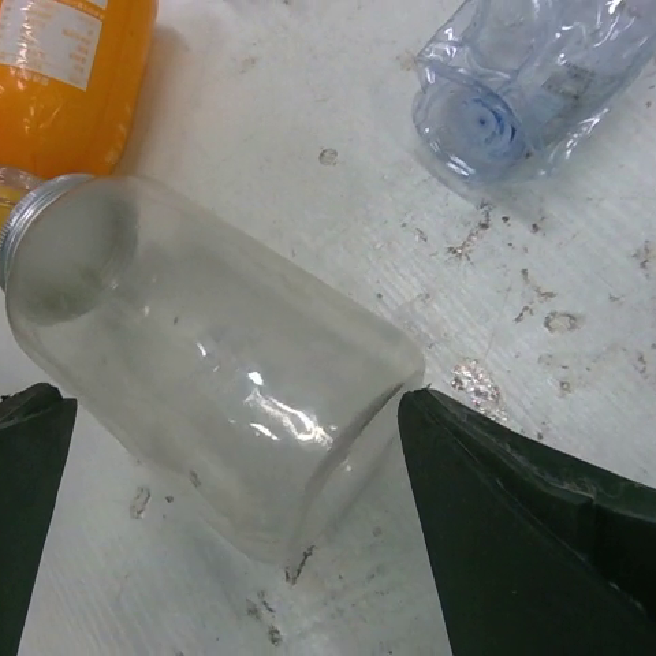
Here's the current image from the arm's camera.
<question>Please estimate the fingertips' distance from the orange bottle at pixel <51, 88>. Measure in cm.</question>
<answer>13.4 centimeters</answer>
<question>what sideways move puts the gripper in line with the label at pixel <47, 33> in cm?</question>
<answer>left: 6.6 centimeters</answer>
<question>how much further does the gripper need to advance to be level with the label at pixel <47, 33>
Measure in cm.</question>
<answer>12.9 centimeters</answer>
